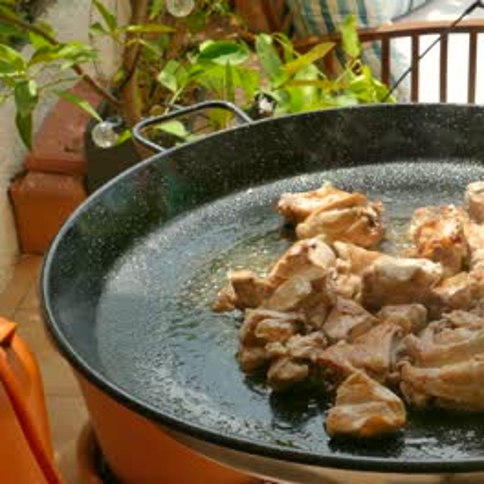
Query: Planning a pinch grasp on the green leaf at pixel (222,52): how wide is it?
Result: About 2.5 cm.
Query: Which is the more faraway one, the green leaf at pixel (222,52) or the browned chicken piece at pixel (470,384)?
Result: The green leaf sits farther back.
